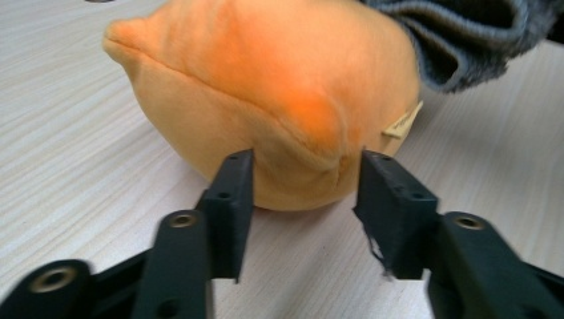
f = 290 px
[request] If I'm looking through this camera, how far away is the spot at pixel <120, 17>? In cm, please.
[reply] 28.8
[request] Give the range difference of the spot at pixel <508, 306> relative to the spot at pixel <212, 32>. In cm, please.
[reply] -6.2
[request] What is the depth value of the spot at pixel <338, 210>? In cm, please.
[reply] 16.3
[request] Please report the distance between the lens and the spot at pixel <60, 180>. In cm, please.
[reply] 16.6
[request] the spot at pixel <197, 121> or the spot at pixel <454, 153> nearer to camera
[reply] spot at pixel <197, 121>
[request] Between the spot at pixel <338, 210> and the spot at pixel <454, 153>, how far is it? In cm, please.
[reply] 9.8
